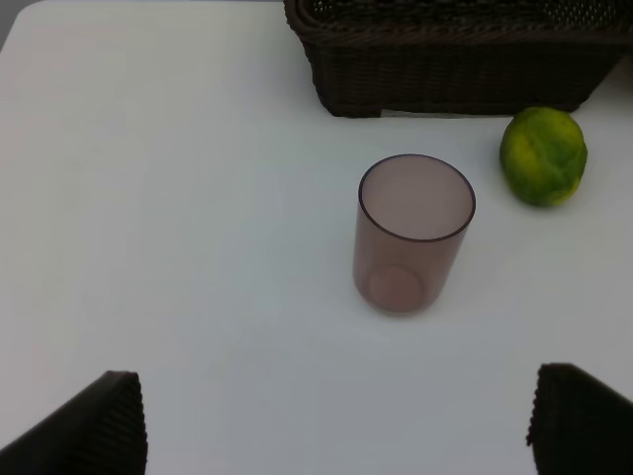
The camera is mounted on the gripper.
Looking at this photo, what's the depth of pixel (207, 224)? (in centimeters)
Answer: 45.3 centimeters
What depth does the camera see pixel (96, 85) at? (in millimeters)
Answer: 550 millimeters
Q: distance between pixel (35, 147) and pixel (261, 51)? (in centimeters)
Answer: 22.6 centimeters
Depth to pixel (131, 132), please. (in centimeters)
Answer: 51.3 centimeters
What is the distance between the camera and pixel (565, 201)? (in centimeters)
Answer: 45.2 centimeters
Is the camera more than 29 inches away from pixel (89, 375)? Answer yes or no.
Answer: no
